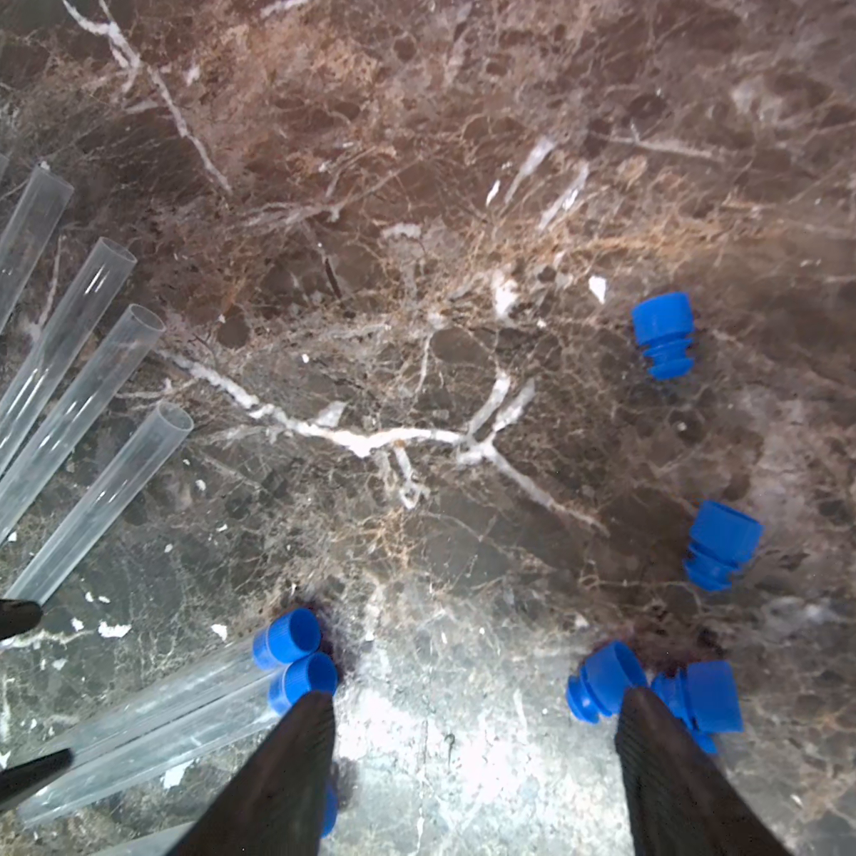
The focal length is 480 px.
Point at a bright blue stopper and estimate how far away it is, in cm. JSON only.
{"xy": [610, 673], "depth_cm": 12.8}
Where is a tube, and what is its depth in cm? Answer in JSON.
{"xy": [44, 197], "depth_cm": 24.1}
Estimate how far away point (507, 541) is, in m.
0.154
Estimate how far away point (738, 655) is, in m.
0.131
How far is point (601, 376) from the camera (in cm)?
14.9
